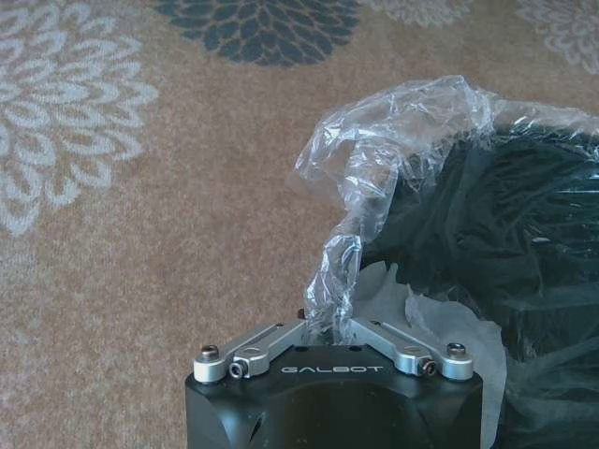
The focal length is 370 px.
Estimate the distance between the camera and pixel (173, 239).
437 millimeters
Estimate the distance between the camera and pixel (29, 179).
431 millimeters
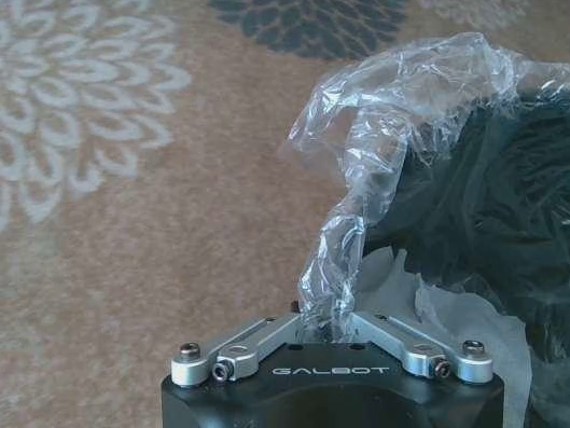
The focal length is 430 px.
Estimate the distance between the camera and pixel (304, 202).
512 millimeters
Estimate the distance between the camera and pixel (238, 240).
472 millimeters
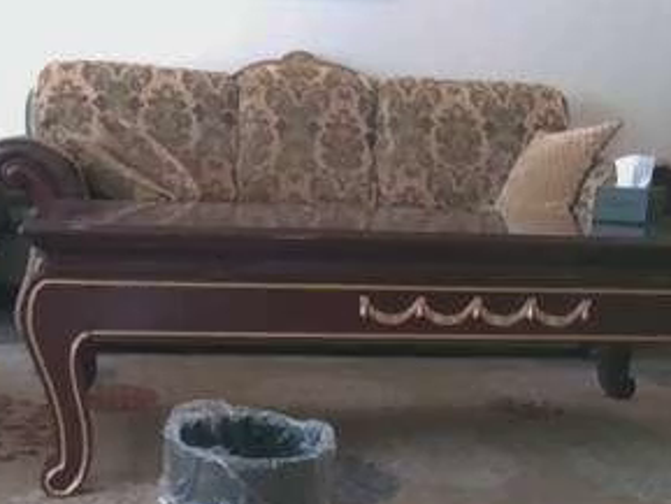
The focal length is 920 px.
Estimate the distance between the camera and pixel (330, 249).
1686 millimeters
Estimate the distance between the camera and pixel (186, 19).
3690 millimeters
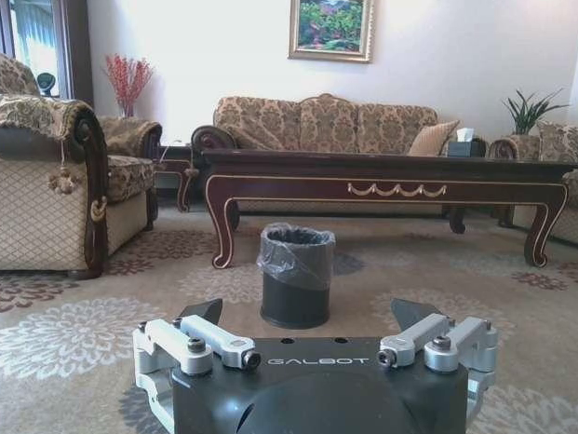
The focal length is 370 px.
Estimate the distance between the camera and the table at (388, 171).
1610 millimeters
Estimate the distance between the camera and the bin at (297, 274).
1068 millimeters
